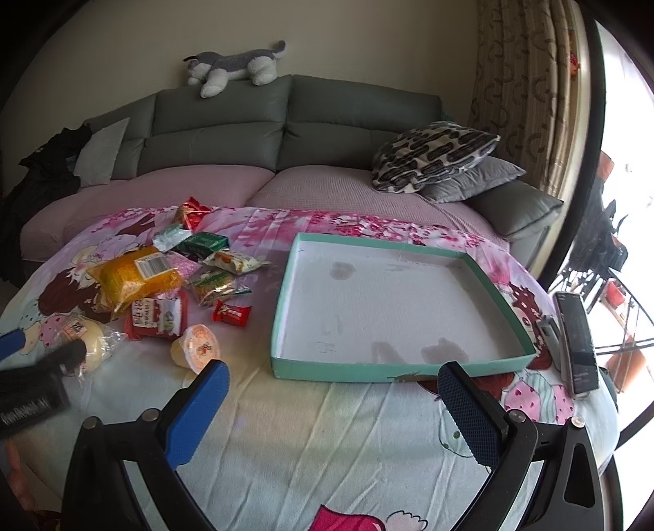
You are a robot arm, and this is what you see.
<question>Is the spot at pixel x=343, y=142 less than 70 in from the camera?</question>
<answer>Yes</answer>
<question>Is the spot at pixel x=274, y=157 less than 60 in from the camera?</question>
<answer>Yes</answer>
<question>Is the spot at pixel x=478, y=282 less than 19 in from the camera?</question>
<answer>Yes</answer>
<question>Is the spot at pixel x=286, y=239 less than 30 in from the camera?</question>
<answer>Yes</answer>
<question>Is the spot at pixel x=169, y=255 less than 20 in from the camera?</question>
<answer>Yes</answer>
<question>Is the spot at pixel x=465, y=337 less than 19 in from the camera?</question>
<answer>Yes</answer>
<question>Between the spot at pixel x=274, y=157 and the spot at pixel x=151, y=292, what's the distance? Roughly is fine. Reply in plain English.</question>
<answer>Measured in 3D, the distance from the spot at pixel x=274, y=157 to the spot at pixel x=151, y=292 is 39 in.</answer>
